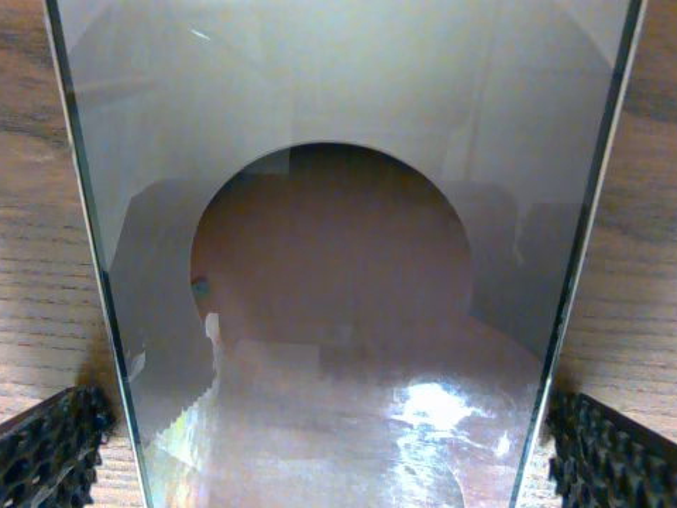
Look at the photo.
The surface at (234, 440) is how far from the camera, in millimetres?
90 mm

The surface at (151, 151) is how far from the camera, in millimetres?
68 mm

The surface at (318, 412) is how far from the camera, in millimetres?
86 mm

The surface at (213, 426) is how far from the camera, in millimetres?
89 mm

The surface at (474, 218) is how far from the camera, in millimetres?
71 mm

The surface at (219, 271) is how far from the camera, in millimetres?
76 mm

